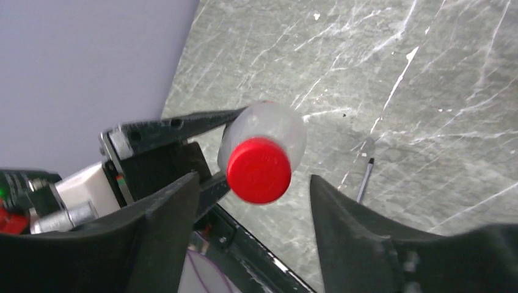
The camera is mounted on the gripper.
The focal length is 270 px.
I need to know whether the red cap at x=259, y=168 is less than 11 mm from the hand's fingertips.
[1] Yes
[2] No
2
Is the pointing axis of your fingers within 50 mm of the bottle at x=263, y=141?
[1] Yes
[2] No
1
